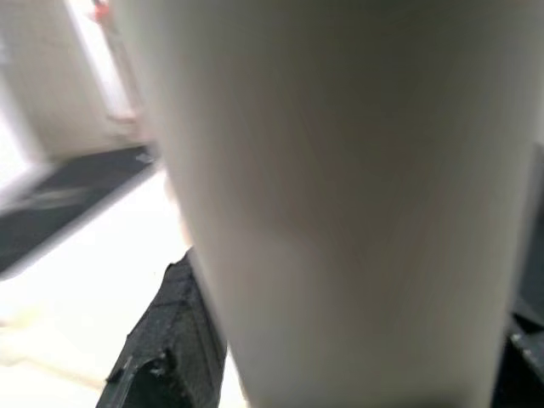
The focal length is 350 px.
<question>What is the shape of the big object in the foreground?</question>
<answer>Rounded, narrowing towards the bottom</answer>
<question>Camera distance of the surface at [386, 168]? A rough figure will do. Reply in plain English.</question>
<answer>In this image, the depth of the surface at [386, 168] is roughly 0.04 m.</answer>
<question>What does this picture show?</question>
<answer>A large, smooth, greyish object fills much of the close-up view between black gripper parts, with a bright white surface and a blurry room behind it.</answer>
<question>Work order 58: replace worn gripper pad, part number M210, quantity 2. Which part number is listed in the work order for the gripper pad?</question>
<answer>The part number listed is M210.</answer>
